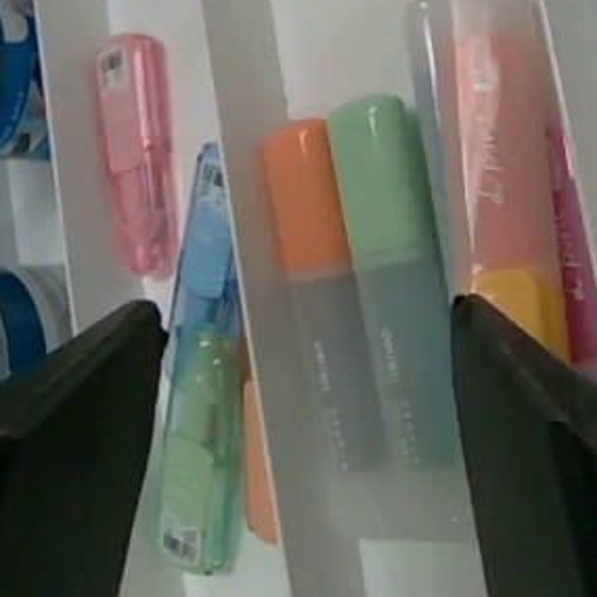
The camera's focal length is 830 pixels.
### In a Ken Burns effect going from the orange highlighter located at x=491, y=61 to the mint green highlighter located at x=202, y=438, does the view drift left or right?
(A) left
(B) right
(A)

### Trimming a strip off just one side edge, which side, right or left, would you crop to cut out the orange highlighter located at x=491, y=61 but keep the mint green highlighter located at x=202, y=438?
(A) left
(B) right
(B)

